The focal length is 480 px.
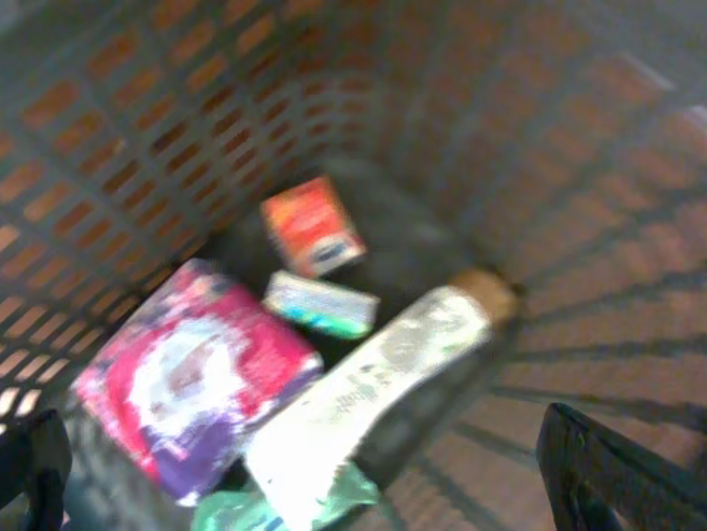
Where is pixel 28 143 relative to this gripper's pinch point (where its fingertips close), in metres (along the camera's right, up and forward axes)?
(-0.119, 0.082, 0.083)

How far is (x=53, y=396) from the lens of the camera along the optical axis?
364 mm

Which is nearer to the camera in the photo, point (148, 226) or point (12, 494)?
point (12, 494)

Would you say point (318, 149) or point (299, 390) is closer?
point (299, 390)

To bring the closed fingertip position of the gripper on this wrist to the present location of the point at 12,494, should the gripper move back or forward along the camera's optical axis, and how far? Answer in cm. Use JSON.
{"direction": "back", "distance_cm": 2.2}

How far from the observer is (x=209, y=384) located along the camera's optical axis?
32.3 centimetres

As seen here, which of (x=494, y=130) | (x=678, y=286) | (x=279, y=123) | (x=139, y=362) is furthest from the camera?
(x=139, y=362)

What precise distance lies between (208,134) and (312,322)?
0.531 feet

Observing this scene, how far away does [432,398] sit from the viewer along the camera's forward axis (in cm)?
37.0

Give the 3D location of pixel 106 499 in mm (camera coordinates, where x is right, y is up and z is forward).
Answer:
(-194, -184, 356)

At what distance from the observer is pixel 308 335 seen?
375 millimetres

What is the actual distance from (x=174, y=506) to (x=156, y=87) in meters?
0.311

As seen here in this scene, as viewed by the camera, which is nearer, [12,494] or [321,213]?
[12,494]

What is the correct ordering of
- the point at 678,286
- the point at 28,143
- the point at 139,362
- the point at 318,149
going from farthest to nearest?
the point at 318,149 → the point at 139,362 → the point at 678,286 → the point at 28,143

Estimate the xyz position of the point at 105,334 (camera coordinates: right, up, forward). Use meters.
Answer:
(-0.190, -0.053, 0.348)

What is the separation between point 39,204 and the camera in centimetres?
20.7

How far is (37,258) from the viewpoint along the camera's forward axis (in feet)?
0.758

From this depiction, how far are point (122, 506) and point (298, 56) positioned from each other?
35.1cm

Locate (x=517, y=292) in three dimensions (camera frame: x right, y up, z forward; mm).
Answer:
(120, -20, 365)

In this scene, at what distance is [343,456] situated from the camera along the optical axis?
32.8 cm

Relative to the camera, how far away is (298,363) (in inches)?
13.08

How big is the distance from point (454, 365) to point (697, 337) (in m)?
0.190

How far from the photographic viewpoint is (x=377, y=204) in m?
0.407

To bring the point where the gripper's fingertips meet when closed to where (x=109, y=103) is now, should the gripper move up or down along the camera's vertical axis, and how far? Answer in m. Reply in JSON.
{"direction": "up", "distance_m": 0.102}

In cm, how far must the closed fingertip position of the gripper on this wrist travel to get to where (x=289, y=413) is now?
24.8

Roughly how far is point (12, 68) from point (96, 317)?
20.9 centimetres

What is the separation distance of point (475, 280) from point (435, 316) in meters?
0.042
